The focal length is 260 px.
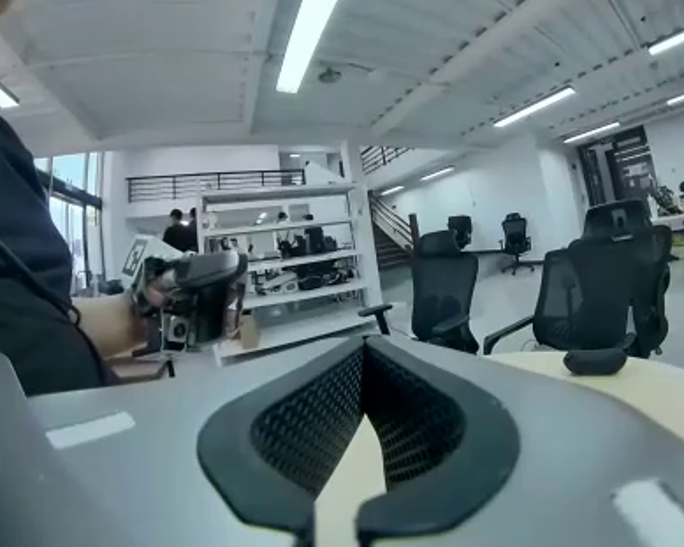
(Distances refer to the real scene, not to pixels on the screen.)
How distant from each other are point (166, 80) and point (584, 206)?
23.545 feet

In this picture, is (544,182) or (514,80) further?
(544,182)

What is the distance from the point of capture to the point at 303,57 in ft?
4.724

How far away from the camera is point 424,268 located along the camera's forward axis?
170.1cm

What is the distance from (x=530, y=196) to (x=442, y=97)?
2732 mm

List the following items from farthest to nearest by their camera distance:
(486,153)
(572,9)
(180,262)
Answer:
(486,153) > (572,9) > (180,262)

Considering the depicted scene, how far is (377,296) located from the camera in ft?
12.155

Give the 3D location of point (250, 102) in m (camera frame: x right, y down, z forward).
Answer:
(-0.995, -1.709, 2.293)

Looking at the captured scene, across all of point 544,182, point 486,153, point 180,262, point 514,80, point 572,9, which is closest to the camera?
point 180,262

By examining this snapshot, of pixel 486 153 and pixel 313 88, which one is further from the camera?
pixel 486 153

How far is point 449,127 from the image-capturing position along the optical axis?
3840 millimetres

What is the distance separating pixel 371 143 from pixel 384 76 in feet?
6.016

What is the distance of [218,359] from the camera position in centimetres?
266.3

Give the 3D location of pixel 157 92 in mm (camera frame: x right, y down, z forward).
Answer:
(-1944, -1698, 1982)

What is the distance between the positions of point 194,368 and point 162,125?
2846mm

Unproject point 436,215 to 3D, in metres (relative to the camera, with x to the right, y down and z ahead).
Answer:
(2.131, -1.249, 5.567)

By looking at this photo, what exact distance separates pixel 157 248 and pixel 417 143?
4.518m

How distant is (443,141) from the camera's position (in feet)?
13.452

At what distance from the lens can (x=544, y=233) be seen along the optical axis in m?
4.078

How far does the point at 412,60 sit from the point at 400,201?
169.76 inches

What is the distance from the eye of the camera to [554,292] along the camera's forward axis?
1.080 meters

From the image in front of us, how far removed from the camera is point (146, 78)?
1727 millimetres
